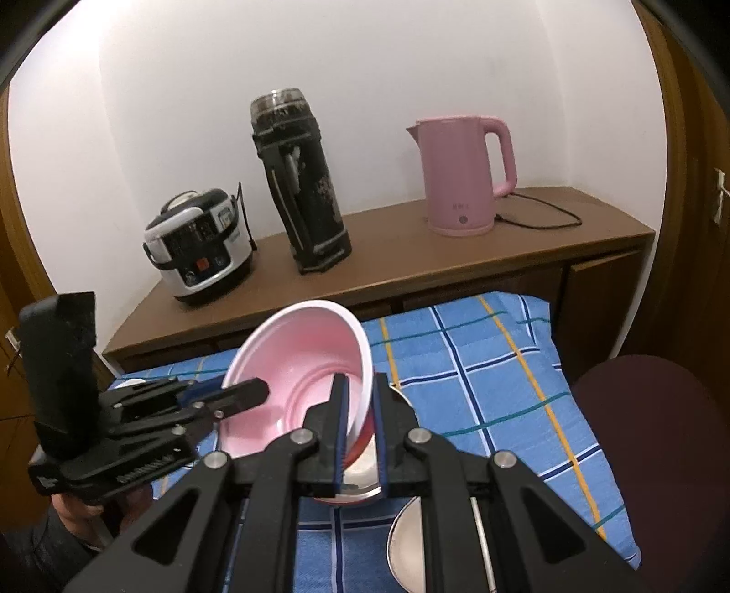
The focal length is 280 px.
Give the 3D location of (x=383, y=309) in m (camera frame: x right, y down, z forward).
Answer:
(0.044, -0.003, 0.457)

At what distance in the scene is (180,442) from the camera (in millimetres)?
106

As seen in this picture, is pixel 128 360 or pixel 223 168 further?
pixel 223 168

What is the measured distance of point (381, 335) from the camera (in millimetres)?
398

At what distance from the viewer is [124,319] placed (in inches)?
23.30

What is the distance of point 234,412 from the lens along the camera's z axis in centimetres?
15.0

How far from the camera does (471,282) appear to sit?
0.437 metres

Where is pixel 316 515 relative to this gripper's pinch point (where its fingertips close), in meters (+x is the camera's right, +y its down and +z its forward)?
(-0.040, 0.161, 0.087)

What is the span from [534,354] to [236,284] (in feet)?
1.824

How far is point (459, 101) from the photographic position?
56.7 centimetres

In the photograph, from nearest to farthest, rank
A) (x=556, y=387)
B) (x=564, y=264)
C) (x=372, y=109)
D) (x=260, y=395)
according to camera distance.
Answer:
1. (x=260, y=395)
2. (x=556, y=387)
3. (x=564, y=264)
4. (x=372, y=109)

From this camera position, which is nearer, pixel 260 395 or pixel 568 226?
pixel 260 395

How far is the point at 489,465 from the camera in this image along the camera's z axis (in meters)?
0.066

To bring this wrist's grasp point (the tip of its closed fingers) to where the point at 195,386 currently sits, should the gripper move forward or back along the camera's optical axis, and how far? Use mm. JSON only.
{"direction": "forward", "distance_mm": 36}

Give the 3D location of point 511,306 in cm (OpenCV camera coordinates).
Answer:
(24.2, -0.9, 38.9)

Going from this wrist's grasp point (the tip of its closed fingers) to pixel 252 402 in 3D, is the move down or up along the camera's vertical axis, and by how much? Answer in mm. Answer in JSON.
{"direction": "down", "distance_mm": 22}

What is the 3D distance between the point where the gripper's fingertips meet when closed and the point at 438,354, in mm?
241

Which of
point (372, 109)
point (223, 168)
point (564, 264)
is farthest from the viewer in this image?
point (223, 168)

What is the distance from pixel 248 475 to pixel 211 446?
295 mm

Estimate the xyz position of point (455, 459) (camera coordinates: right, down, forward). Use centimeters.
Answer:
(2.8, 4.2, 6.8)

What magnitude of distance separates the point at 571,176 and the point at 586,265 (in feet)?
1.690

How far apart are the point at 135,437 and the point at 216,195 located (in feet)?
1.643

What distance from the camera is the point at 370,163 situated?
677 mm

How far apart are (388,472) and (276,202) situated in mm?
433

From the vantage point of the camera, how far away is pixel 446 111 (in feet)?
1.925

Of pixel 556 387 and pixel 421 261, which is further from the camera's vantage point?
pixel 421 261

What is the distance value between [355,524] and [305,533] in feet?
0.165
